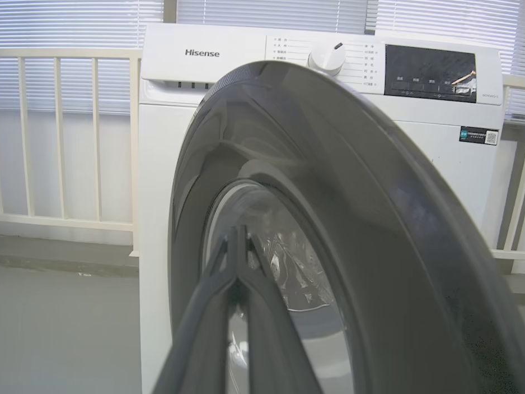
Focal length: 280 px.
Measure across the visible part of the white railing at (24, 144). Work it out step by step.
Real size ≈ 73.7 cm
Edge pixels: (23, 223), (26, 48)
Apparent size = √((26 − 23)² + (223 − 48)²) = 175 px
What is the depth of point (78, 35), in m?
1.158
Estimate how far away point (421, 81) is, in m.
0.410
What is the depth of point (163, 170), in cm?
43.2
